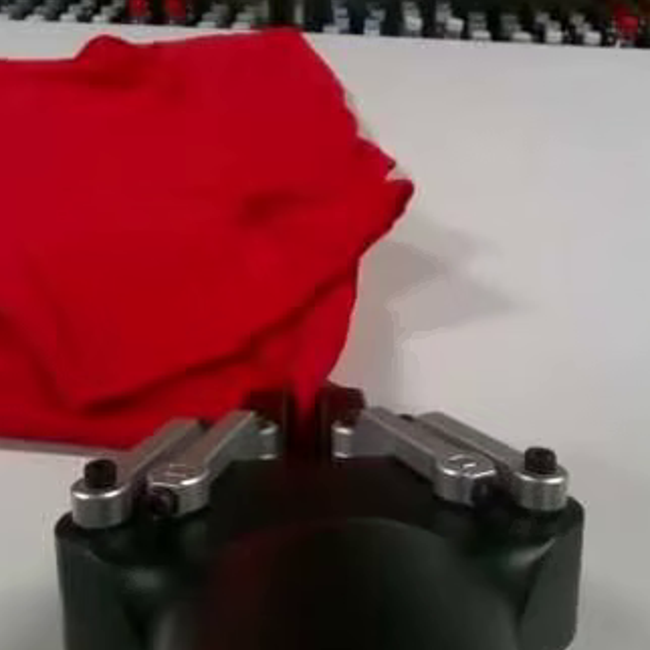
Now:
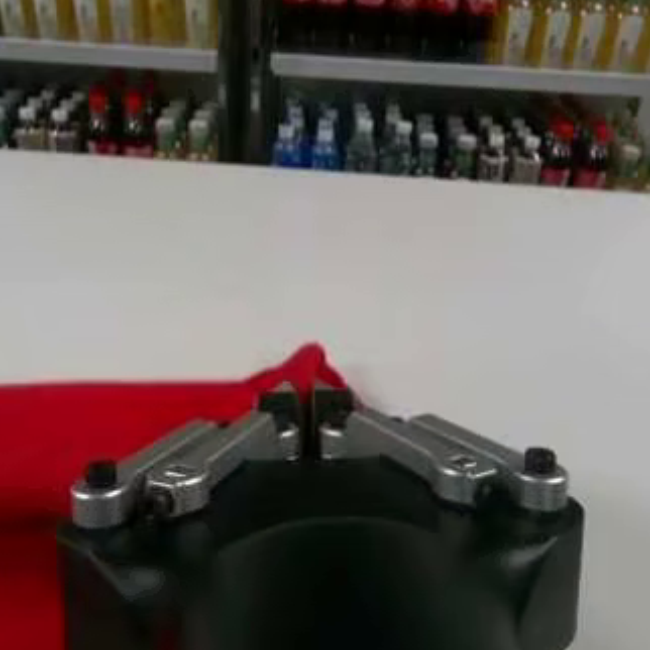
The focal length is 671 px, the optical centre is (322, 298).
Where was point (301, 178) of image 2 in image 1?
[342, 45]
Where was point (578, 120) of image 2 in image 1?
[643, 14]
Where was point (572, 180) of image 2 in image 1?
hidden
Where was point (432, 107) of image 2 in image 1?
[485, 6]
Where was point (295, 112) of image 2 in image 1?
[341, 13]
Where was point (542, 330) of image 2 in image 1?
[599, 176]
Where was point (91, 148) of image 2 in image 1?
hidden
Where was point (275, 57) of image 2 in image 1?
out of view
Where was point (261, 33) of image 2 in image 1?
out of view
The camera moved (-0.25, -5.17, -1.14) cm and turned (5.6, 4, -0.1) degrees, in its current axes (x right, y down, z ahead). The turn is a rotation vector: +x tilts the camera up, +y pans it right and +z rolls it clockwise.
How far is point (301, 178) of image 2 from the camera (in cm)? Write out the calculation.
Match in image 1: (342, 45)
Lens distortion: small
Corrected for the turn = (342, 45) rotated by (-5.6, -4, 0.1) degrees = (296, 117)
Disparity in y = 117 - 178 = -61 px
Pixels from centre = 117 - 298 = -181 px
Depth = (focal length · move down - pixels from centre · move ahead) / disparity = (671 · (-5.17) - (-181) · (-1.14)) / (-61) = (-3469.07 - 206.34) / (-61) = -3675.41 / (-61) = 60.3 cm
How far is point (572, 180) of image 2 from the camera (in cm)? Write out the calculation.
Match in image 1: hidden, so can't triangulate
Estimated depth ≈ 142.6 cm
